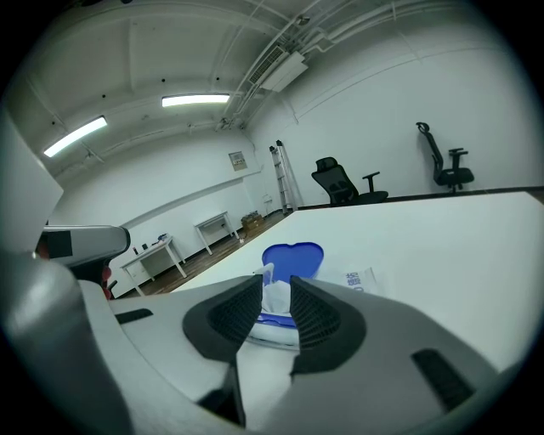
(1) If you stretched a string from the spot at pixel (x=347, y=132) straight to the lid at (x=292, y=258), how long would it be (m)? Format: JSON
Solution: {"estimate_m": 2.52}
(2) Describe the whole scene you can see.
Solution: The view looks past a pair of dark ribbed gripper fingers at a large white table with a blue and white item and a small packet on it. Beyond the table is a white-walled room with two black office chairs, a ladder leaning near the corner and two small white tables. Bright strip lights and exposed pipes run across the ceiling.
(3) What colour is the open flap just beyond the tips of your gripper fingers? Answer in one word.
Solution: Blue
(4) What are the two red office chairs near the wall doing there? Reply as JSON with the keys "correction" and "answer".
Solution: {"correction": "The two office chairs are black, not red.", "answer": "They are standing empty beyond the white table, near the wall."}
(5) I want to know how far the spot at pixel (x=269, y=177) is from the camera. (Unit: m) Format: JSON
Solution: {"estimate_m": 3.73}
